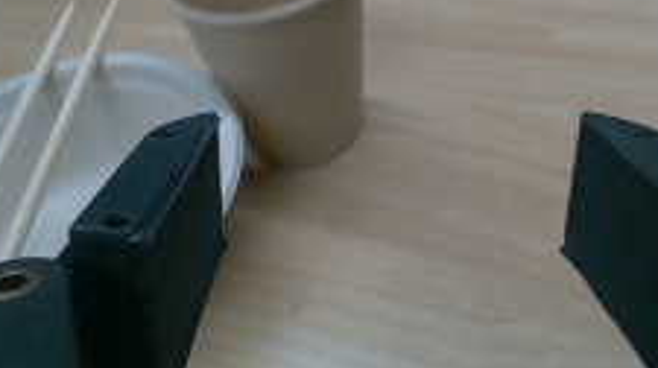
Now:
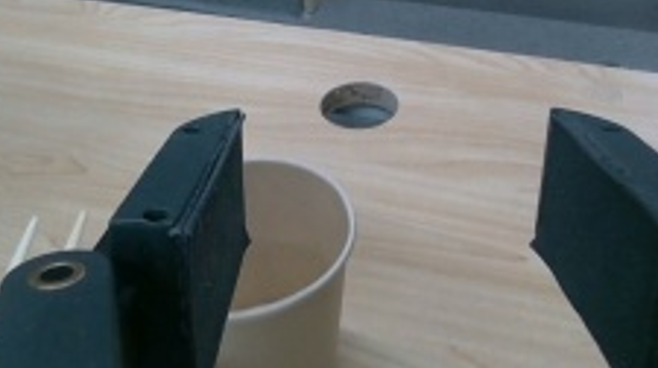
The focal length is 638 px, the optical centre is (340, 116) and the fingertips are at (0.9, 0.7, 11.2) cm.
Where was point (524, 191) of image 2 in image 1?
out of view
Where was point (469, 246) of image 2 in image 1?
[497, 26]
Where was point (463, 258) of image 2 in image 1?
[489, 35]
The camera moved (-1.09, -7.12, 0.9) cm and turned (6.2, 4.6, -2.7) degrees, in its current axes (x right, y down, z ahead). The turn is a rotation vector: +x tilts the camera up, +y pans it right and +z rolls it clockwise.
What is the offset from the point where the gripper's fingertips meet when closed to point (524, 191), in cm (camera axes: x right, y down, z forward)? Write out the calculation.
Same point in image 1: out of view, so can't triangulate
Depth ≈ 34.2 cm
Right of the camera = (x − centre x) × depth ÷ focal length = (524 − 340) × 34.2 ÷ 638 = 9.9 cm
Down from the camera = (y − centre y) × depth ÷ focal length = (191 − 116) × 34.2 ÷ 638 = 4.0 cm
Offset = (right, down, depth) − fingertips = (9.9, 4.0, 34.2) − (0.9, 0.7, 11.2) = (9.0, 3.3, 23.0) cm
Between the fingers? no
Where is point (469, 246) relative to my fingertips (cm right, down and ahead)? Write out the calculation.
Same point in image 1: (497, 26)
Lens distortion: small
With the camera's turn undone = (497, 26) rotated by (-6.2, -4.6, 2.7) degrees = (445, 103)
Parallax in y = 103 − 246 = -143 px
Pixels from centre = 103 − 116 = -13 px
Depth = (focal length × move down − pixels from centre × move ahead) ÷ parallax = (638 × (-7.12) − (-13) × 0.9) ÷ (-143) = (-4542.56 − (-11.7)) ÷ (-143) = -4530.86 ÷ (-143) = 31.7 cm
Right of the camera = (x − centre x) × depth ÷ focal length = (469 − 340) × 31.7 ÷ 638 = 6.4 cm
Down from the camera = (y − centre y) × depth ÷ focal length = (246 − 116) × 31.7 ÷ 638 = 6.5 cm
Offset = (right, down, depth) − fingertips = (6.4, 6.5, 31.7) − (0.9, 0.7, 11.2) = (5.5, 5.8, 20.5) cm
Between the fingers? no
